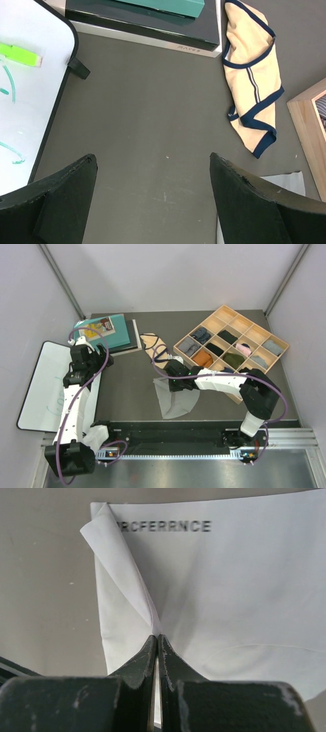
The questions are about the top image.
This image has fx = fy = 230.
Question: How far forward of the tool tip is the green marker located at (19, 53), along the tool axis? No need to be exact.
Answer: ~11 centimetres

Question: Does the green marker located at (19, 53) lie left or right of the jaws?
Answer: left

